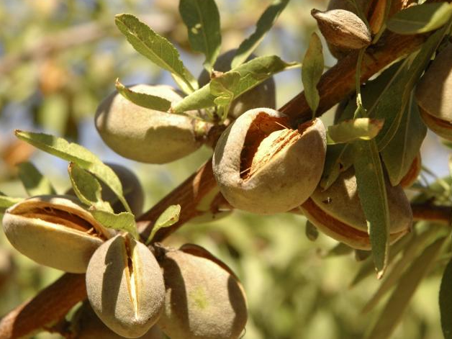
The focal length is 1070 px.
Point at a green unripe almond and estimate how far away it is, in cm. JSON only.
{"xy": [269, 161], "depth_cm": 34.5}
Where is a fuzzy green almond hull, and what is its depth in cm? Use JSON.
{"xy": [54, 232], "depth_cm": 37.8}
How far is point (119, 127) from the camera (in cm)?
40.3
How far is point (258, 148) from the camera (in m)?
0.358
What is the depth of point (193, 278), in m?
0.386
